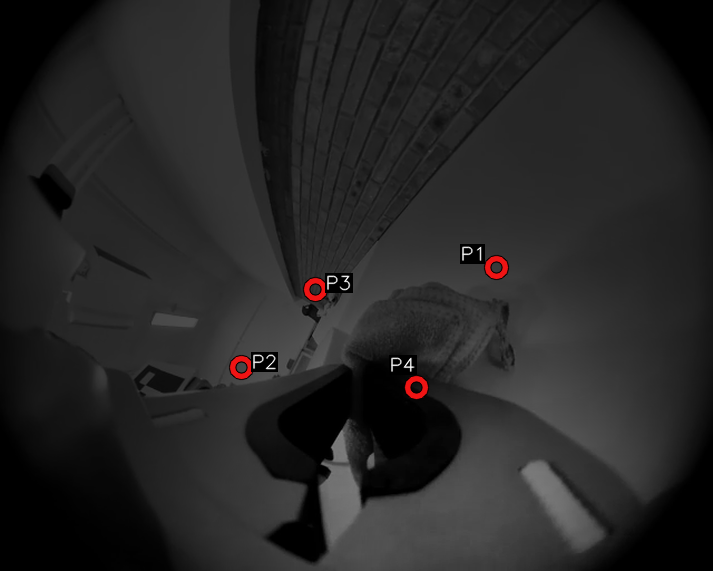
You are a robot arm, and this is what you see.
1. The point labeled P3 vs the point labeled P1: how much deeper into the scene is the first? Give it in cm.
About 229.4 cm
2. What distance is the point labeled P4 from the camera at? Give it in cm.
About 7.6 cm
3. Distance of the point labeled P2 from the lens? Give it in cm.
About 294.6 cm
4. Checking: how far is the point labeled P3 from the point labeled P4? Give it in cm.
About 242.8 cm
